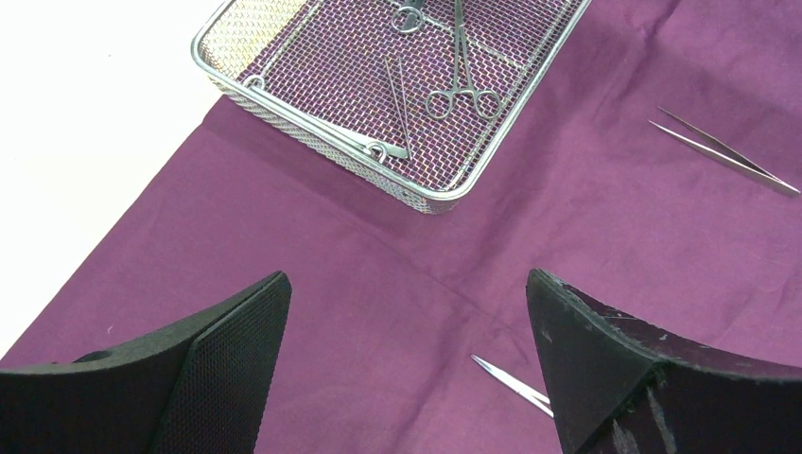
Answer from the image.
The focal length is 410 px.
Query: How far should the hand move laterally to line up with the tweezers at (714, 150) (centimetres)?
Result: 27.1 centimetres to the right
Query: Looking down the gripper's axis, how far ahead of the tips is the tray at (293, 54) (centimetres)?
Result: about 29.9 centimetres
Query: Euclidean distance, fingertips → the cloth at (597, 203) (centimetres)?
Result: about 25.9 centimetres
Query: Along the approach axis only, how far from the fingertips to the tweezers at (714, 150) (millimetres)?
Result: about 202 millimetres
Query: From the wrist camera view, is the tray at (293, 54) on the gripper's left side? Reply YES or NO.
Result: YES
